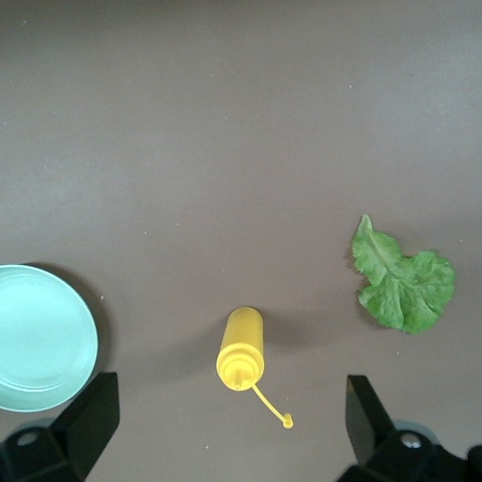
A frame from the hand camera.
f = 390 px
1. Tap the yellow squeeze bottle @ (240, 360) on its side farthest from the green lettuce leaf. Does it scoot left or right as the camera sees it?
right
2. Copying the photo's arrangement of the yellow squeeze bottle @ (240, 360) and the green lettuce leaf onto a shelf, which side would the green lettuce leaf occupy, right or left?
right
